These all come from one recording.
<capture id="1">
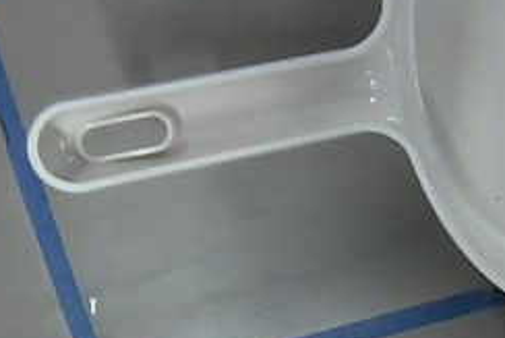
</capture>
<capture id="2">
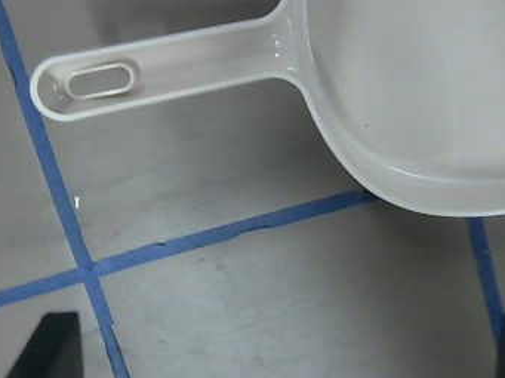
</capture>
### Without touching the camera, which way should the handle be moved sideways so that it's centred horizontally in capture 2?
right

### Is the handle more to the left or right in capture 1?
left

